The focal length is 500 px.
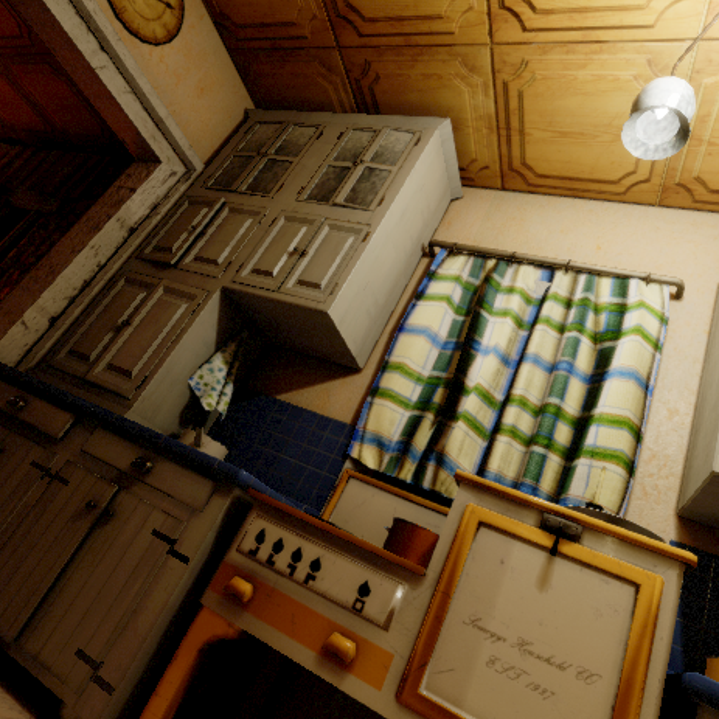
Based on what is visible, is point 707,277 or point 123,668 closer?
point 123,668

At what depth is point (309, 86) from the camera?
291 cm

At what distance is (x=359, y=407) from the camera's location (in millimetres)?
2405

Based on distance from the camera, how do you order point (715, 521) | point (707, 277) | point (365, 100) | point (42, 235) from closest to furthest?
point (715, 521) → point (707, 277) → point (365, 100) → point (42, 235)

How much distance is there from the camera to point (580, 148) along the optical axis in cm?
243

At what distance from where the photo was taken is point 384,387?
2.32m

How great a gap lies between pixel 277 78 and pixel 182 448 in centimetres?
234

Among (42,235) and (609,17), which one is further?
(42,235)

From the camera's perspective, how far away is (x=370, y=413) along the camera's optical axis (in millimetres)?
2276

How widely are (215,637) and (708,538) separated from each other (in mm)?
1664

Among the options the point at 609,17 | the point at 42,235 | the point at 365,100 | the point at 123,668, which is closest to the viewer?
the point at 123,668

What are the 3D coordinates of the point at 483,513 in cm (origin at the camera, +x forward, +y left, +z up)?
(135, -34, -42)

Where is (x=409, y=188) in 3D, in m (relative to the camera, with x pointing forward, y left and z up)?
(2.45, -0.25, 0.85)

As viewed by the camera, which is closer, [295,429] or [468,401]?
[468,401]

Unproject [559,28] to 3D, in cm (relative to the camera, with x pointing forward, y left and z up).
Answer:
(202, -85, 140)

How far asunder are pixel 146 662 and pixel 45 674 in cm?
29

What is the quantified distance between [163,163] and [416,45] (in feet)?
4.91

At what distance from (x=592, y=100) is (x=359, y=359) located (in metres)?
1.62

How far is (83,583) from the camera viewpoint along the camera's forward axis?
5.26ft

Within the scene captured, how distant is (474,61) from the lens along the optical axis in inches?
91.0

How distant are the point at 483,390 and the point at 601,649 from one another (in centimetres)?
117

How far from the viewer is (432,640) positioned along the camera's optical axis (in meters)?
1.23

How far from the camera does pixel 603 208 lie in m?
2.59
